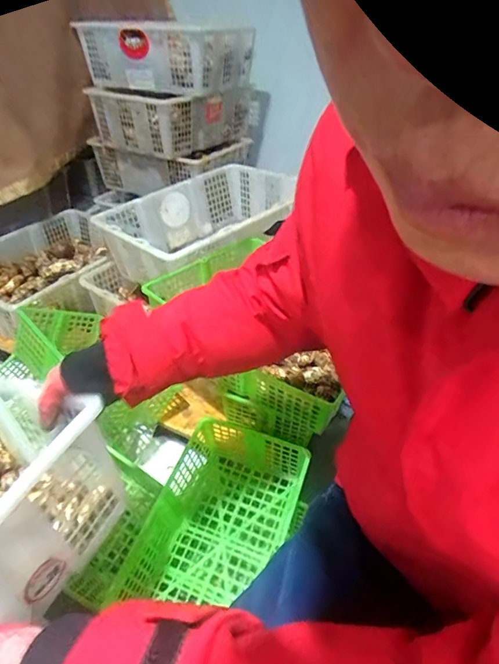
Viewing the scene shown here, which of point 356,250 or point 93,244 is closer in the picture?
point 356,250

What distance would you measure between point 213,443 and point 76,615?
34.5 centimetres

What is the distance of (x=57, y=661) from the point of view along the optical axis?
24.63 inches

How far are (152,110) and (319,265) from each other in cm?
111.4

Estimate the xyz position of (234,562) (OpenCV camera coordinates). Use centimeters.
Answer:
(-2.6, 38.4, 70.9)

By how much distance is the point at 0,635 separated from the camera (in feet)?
0.873

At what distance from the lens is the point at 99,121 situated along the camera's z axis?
4.176 feet

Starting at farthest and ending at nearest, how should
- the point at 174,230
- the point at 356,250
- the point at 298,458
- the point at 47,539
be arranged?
the point at 174,230 > the point at 298,458 > the point at 47,539 > the point at 356,250

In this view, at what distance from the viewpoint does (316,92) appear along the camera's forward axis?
1.672 m

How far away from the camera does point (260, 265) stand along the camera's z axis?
0.464 meters

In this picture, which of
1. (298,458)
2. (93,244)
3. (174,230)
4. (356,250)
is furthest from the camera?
(93,244)

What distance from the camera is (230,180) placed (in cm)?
120.5

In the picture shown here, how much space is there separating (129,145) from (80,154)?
0.666ft

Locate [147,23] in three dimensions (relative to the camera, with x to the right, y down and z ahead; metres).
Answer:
(-0.281, -0.847, 1.166)

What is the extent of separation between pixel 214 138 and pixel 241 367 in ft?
3.417

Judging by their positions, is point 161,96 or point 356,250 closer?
point 356,250

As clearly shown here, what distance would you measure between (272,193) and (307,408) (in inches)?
25.24

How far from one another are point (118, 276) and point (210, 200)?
341mm

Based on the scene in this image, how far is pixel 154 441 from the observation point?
0.946m

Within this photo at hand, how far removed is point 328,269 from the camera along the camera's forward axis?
283 mm

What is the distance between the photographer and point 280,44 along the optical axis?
148.2cm

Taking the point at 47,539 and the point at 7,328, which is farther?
the point at 7,328

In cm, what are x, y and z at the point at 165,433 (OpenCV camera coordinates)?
(-18.9, 22.7, 95.0)
